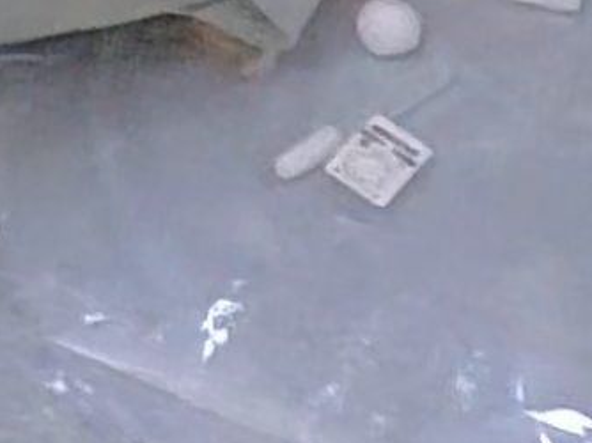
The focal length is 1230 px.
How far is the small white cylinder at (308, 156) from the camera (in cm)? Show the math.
Edge pixels: (276, 176), (340, 131)
Actual size ~ 3.4 cm
Apparent size = sqrt((340 - 276)**2 + (176 - 131)**2) = 78 px
Depth = focal length * actual size / apparent size = 1230 * 3.4 / 78 = 53.6 cm
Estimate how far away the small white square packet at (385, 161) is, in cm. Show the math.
Edge pixels: (404, 129), (353, 191)
Actual size ~ 3.5 cm
Apparent size = sqrt((404 - 353)**2 + (191 - 129)**2) = 80 px
Depth = focal length * actual size / apparent size = 1230 * 3.5 / 80 = 53.8 cm
